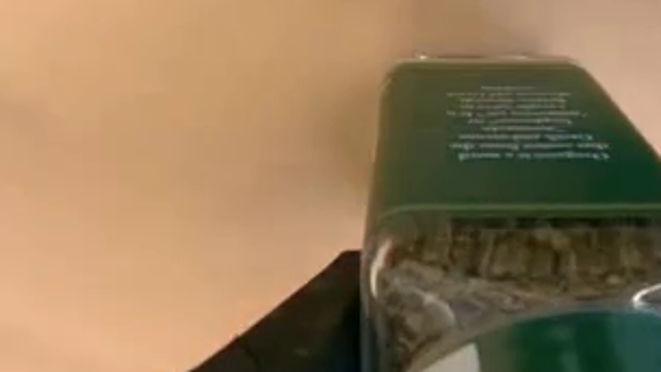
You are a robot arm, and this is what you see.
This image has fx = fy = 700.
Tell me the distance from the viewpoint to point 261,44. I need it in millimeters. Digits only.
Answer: 141
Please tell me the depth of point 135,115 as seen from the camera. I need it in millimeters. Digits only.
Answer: 145
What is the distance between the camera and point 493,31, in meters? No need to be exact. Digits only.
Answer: 0.14
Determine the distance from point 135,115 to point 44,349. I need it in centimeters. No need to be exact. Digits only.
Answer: 6
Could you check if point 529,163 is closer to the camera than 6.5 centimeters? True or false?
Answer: False.
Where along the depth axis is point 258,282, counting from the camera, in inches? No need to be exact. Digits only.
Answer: 6
